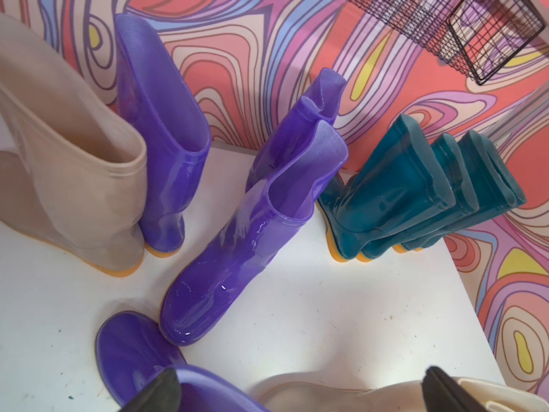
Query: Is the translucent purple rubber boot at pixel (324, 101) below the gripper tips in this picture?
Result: no
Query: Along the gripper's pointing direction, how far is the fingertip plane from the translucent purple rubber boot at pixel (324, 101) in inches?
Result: ~13.7 in
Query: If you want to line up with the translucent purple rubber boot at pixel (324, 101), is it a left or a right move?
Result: right
